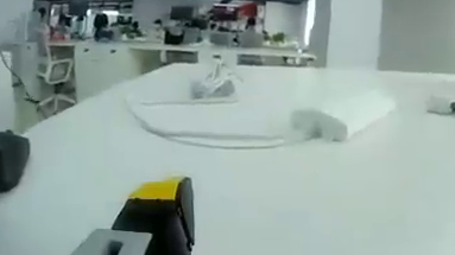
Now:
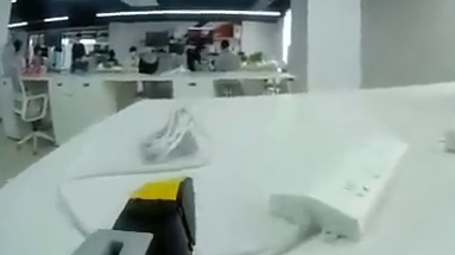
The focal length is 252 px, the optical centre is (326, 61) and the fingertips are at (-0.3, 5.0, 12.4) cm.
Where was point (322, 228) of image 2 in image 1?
[323, 133]
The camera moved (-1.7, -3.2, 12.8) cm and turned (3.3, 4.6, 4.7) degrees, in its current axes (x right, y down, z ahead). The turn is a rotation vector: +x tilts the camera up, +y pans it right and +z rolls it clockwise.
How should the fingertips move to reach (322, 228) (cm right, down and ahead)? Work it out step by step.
In image 1: (323, 133)
Lens distortion: too large to triangulate
Depth by eye ≈ 19.0 cm
Right of the camera ≈ -0.3 cm
Down from the camera ≈ 15.0 cm
From the fingertips = (right, down, depth) − fingertips = (-0.3, 15.0, 19.0) − (-0.3, 5.0, 12.4) = (0.0, 10.0, 6.6) cm
Between the fingers? no
